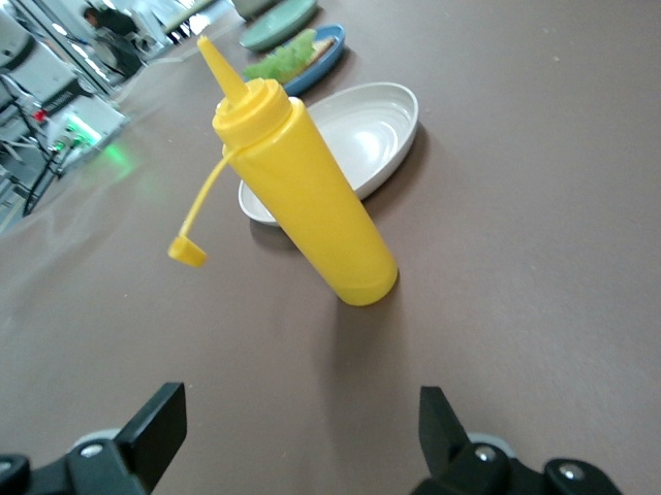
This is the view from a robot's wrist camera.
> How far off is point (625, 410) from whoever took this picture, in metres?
About 0.165 m
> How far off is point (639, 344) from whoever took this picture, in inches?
About 7.0 in
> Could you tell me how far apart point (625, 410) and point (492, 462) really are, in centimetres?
About 10.6 cm
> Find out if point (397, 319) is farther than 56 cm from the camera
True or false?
False
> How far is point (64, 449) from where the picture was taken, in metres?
About 0.325 m
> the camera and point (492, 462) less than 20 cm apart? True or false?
True
